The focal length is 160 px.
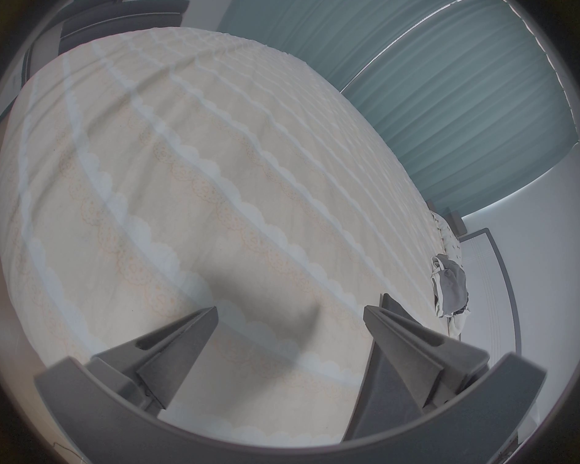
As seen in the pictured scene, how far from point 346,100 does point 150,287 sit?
1.19m

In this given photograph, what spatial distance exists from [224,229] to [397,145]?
5.345 feet

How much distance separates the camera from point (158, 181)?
0.10m

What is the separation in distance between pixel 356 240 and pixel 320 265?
0.09 m

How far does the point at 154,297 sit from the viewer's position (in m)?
0.07

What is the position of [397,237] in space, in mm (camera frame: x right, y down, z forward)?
(251, 12, 328)

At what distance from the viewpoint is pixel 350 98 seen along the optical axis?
1067mm

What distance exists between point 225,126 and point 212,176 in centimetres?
8.0

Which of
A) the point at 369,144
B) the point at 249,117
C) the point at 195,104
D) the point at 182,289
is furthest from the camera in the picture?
the point at 369,144

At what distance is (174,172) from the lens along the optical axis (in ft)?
0.36

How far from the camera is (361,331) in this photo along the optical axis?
162mm

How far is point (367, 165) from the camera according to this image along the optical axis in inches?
15.27

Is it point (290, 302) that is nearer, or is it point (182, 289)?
point (182, 289)

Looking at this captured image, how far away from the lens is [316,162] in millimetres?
234

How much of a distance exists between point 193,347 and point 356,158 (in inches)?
16.91

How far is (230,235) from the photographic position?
0.394 ft

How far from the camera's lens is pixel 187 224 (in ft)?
0.34

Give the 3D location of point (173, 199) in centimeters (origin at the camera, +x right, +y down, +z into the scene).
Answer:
(-8.8, -2.5, 10.2)

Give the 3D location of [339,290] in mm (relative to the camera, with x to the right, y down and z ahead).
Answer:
(55, 64, 166)

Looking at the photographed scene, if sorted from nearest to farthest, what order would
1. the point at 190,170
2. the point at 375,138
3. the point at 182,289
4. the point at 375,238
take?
the point at 182,289 → the point at 190,170 → the point at 375,238 → the point at 375,138

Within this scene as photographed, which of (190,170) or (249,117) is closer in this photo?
(190,170)

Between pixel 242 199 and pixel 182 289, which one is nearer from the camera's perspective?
pixel 182 289

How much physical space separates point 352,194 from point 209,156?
8.88 inches
